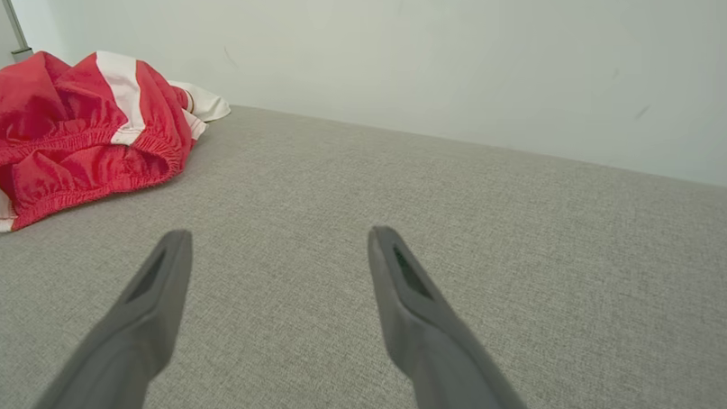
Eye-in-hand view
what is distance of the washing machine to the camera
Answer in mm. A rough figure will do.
Not in the image.
Which has the lower depth value, the garment or the spot at pixel (109, 35)?
garment
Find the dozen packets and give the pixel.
No dozen packets in view.
